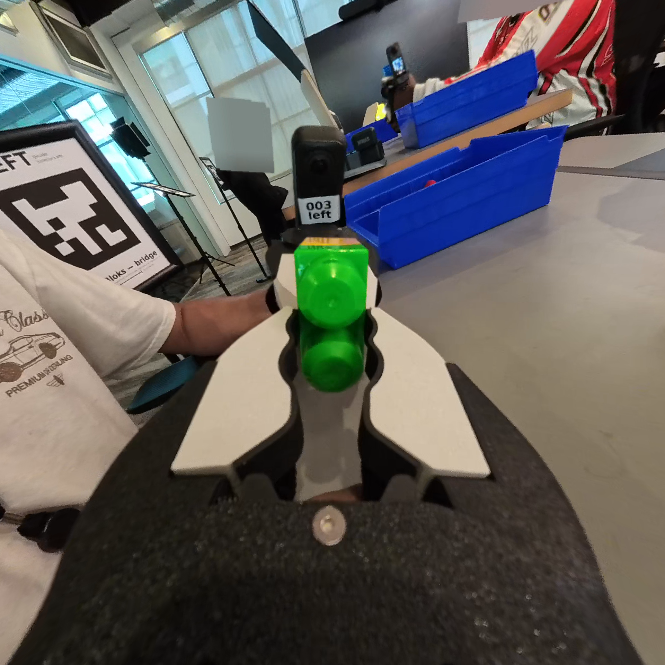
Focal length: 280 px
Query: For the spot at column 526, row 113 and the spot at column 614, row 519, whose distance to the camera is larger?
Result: the spot at column 526, row 113
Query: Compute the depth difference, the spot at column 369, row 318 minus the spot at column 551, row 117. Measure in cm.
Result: -90.6 centimetres
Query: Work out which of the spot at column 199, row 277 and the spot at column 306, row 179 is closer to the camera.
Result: the spot at column 306, row 179
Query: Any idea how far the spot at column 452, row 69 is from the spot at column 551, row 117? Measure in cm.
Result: 306.7 centimetres
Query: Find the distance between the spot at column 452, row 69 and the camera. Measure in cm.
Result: 313.0 centimetres
